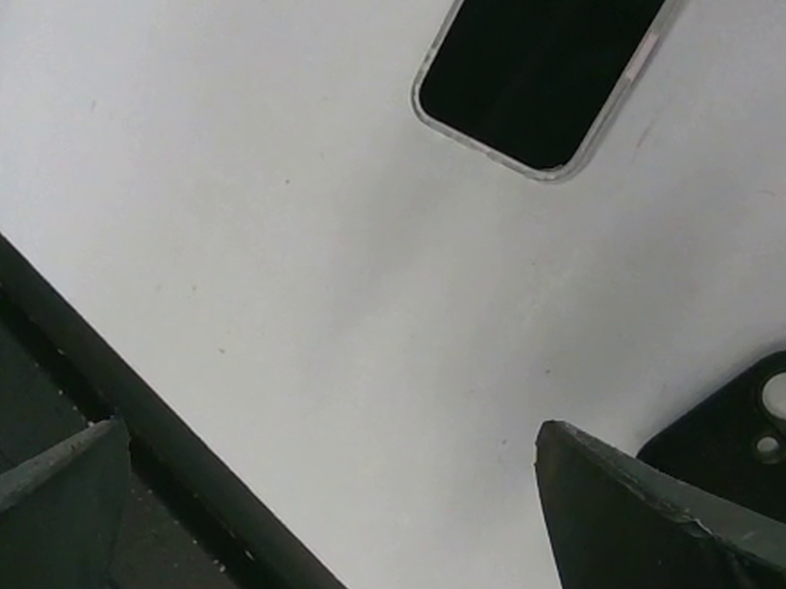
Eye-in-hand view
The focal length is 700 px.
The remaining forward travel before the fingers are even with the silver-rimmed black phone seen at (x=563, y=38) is 0.169 m.
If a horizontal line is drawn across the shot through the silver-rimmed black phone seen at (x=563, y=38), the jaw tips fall below it.
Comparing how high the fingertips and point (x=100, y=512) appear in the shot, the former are higher.
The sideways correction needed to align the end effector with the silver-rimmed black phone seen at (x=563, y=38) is 0.084 m right.
